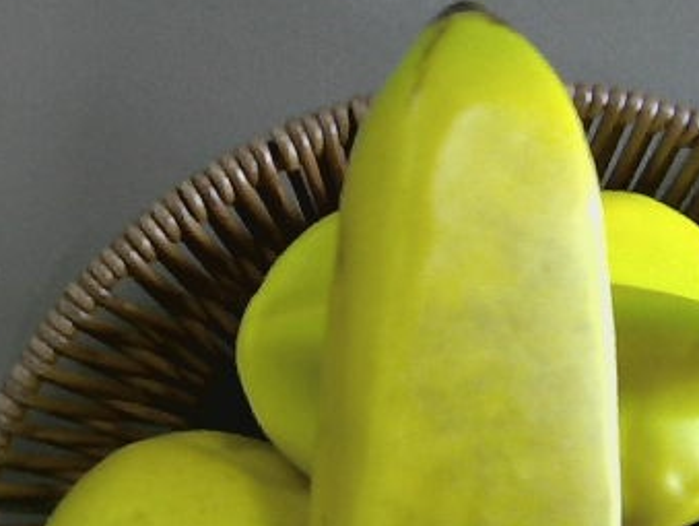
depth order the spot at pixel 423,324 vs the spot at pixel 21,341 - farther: The spot at pixel 21,341.
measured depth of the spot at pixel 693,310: 16.4 centimetres.
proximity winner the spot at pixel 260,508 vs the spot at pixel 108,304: The spot at pixel 260,508.
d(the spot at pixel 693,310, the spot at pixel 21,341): 14.9 centimetres.
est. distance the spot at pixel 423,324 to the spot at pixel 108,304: 8.7 centimetres.
